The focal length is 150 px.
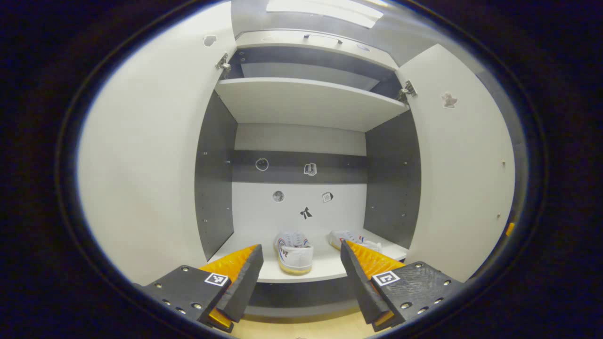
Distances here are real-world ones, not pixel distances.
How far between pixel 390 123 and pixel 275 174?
46.3cm

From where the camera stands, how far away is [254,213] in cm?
52.0

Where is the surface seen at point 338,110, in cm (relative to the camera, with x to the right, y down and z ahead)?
(11.7, -21.9, 42.8)

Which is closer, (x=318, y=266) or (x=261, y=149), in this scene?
(x=318, y=266)

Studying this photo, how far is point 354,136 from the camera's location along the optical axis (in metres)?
0.60

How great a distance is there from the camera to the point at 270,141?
54.0 cm

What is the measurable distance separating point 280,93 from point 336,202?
48.0 cm

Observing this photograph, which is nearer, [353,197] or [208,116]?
[208,116]

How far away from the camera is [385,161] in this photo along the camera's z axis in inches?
18.77

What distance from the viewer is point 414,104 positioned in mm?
296

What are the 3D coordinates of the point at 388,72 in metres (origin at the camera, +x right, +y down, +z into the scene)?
(0.306, -0.396, 0.345)

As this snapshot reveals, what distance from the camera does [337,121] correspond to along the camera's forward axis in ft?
1.68

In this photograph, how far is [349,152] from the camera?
596 mm

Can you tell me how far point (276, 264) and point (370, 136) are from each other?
612mm

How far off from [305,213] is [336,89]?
1.587 feet

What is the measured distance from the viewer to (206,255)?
24.6 cm

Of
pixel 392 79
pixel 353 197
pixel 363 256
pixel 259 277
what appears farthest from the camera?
pixel 353 197

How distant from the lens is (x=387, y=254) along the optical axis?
0.31m

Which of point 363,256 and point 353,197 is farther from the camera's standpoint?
point 353,197

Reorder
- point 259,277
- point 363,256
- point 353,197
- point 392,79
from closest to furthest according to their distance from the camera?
point 363,256, point 259,277, point 392,79, point 353,197

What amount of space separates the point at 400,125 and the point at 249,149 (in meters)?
0.53

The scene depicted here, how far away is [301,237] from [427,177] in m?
0.40

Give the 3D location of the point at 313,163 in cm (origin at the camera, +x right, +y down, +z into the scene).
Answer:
(4.7, -3.7, 56.6)
